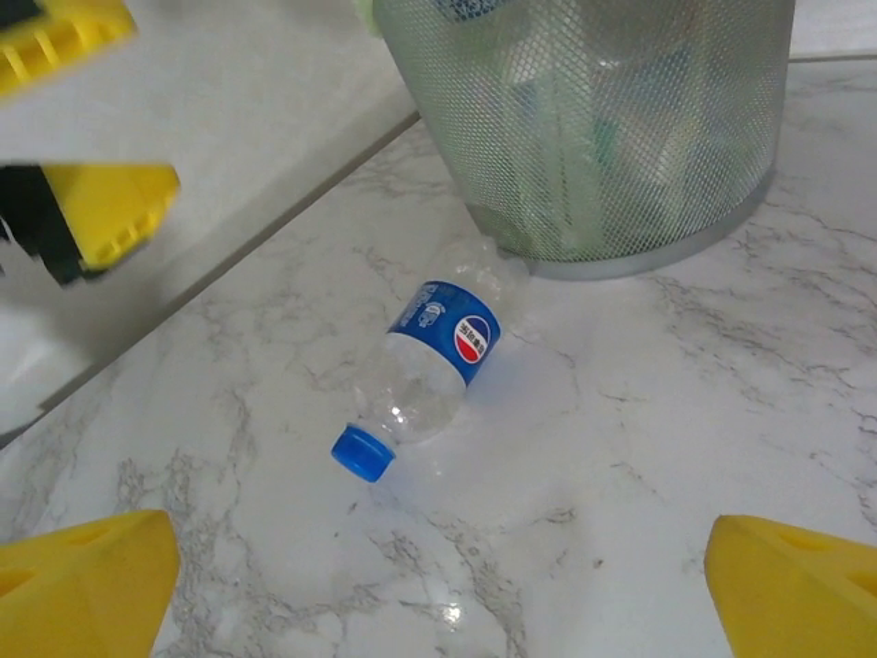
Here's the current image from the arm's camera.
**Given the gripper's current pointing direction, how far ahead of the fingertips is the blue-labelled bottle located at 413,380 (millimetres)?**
184mm

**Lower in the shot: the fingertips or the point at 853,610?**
the point at 853,610

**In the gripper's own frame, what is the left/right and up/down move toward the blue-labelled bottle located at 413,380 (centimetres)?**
left 1.6cm; down 7.2cm

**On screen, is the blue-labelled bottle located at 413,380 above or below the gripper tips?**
above

